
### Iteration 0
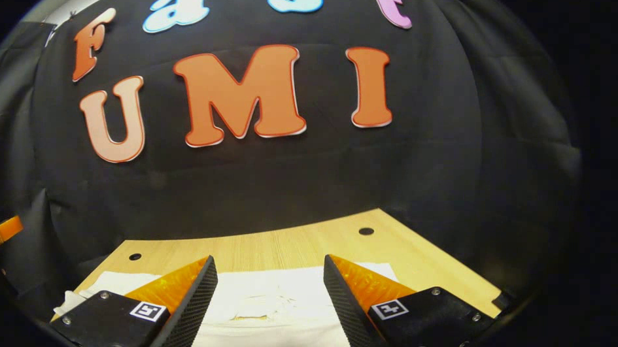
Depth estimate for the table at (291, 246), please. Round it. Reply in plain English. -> From where the picture was taken, the table at (291, 246) is about 66 cm away.
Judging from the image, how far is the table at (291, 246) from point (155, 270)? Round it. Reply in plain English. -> The table at (291, 246) and point (155, 270) are 47 cm apart.

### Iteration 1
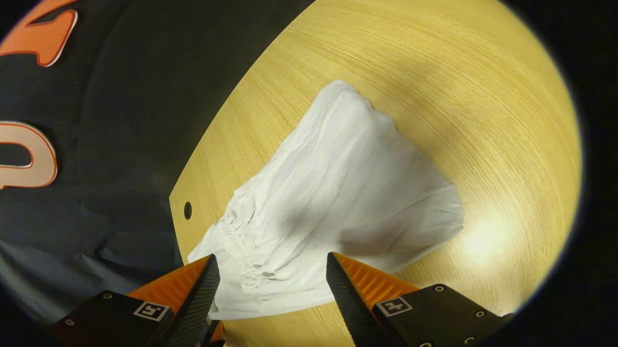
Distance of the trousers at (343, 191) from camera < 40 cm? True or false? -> true
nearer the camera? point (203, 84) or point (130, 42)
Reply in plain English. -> Of point (203, 84) and point (130, 42), the lower depth value goes to point (130, 42).
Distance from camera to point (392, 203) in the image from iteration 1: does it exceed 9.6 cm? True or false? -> true
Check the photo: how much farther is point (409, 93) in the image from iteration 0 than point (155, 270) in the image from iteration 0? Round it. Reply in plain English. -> Seen from the camera, point (409, 93) in the image from iteration 0 lies further off than point (155, 270) in the image from iteration 0 by about 22 cm.
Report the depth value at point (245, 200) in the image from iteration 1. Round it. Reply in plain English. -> As far as I can tell, point (245, 200) in the image from iteration 1 is 31 cm from the camera.
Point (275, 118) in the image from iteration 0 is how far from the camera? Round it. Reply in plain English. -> Seen from the camera, point (275, 118) in the image from iteration 0 lies at a depth of 58 cm.
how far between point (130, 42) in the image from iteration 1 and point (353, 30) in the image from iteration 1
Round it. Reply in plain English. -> The straight-line distance between point (130, 42) in the image from iteration 1 and point (353, 30) in the image from iteration 1 is 40 cm.
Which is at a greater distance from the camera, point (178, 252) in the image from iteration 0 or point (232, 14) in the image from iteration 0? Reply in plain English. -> Of point (178, 252) in the image from iteration 0 and point (232, 14) in the image from iteration 0, the one farther from the camera is point (178, 252) in the image from iteration 0.
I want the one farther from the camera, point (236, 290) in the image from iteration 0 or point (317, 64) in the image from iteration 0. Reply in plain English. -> As for point (236, 290) in the image from iteration 0 and point (317, 64) in the image from iteration 0, the farther away is point (317, 64) in the image from iteration 0.
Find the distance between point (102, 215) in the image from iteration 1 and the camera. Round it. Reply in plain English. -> Point (102, 215) in the image from iteration 1 lies at roughly 40 cm from the camera.
